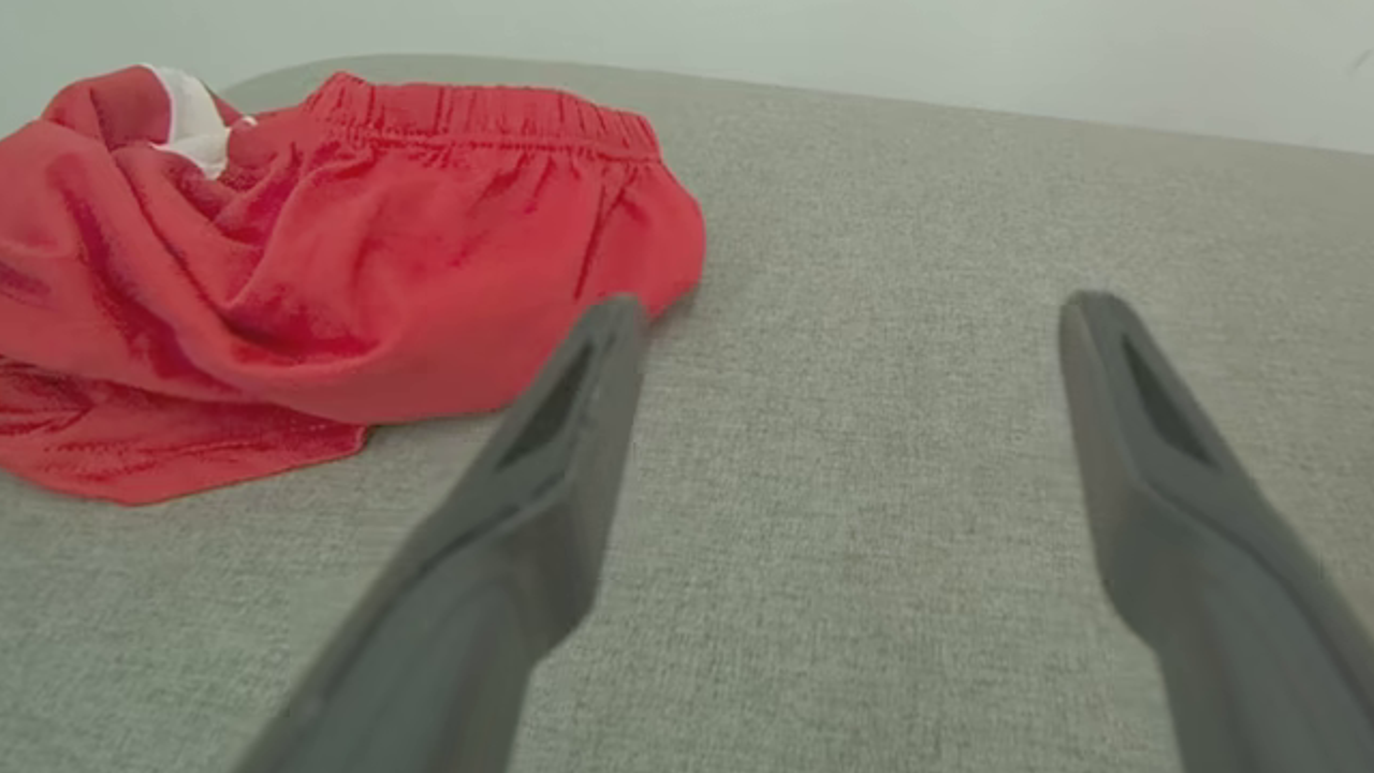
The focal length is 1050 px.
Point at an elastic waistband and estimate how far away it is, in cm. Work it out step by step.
Position in the image: (415, 110)
Edge pixels: (303, 101), (650, 127)
Size in the image = sqrt((650 - 303)^2 + (127 - 101)^2) = 348 px
Real size ≈ 9.2 cm
Depth = focal length * real size / size in the image = 1050 * 9.2 / 348 = 27.8 cm
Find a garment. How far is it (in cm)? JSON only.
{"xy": [232, 288], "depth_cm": 24.1}
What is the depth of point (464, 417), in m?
0.263
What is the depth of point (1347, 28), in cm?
60.6
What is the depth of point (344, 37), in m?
0.649
